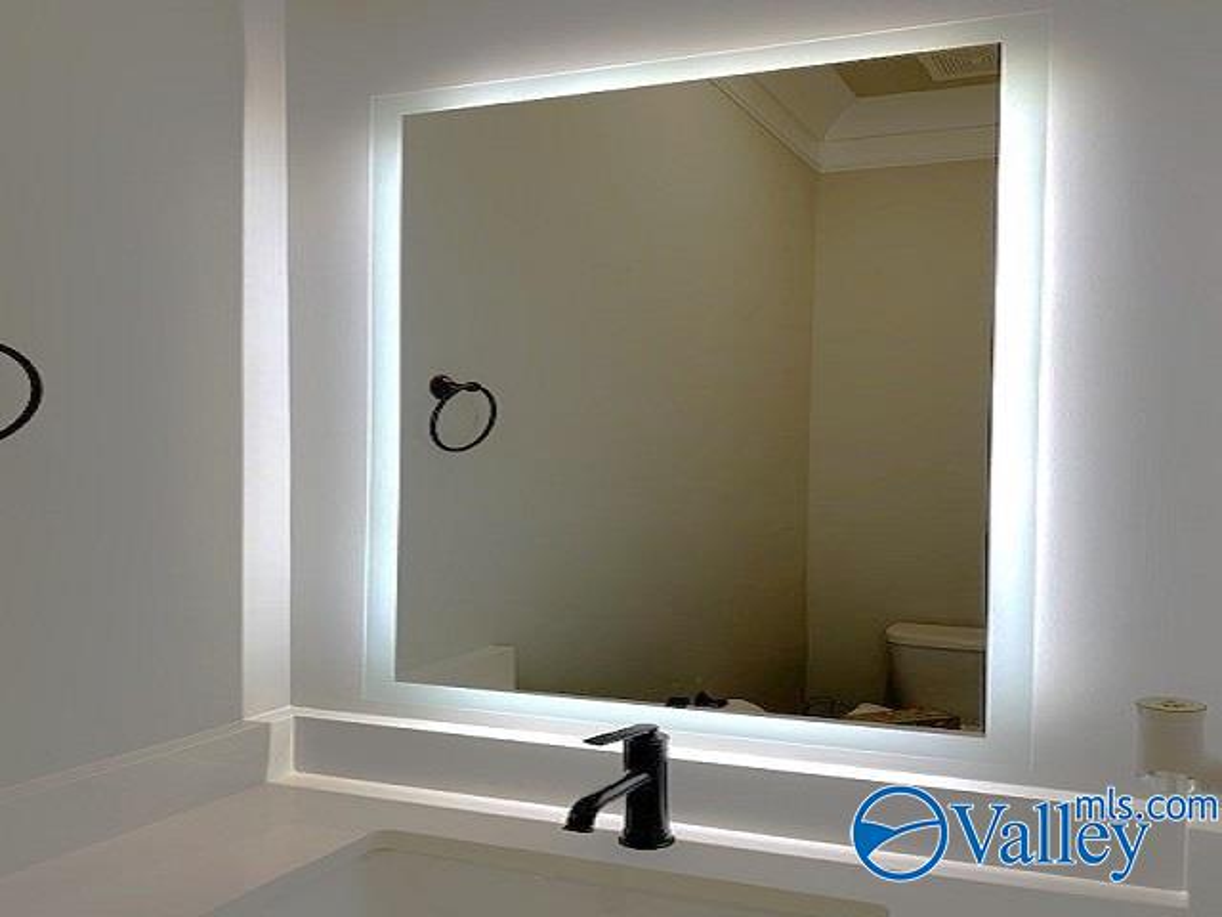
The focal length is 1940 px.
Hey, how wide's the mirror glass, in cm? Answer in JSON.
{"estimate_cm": 77}
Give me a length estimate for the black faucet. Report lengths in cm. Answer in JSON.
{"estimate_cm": 15}
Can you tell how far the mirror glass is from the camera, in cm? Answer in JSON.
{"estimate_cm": 250}
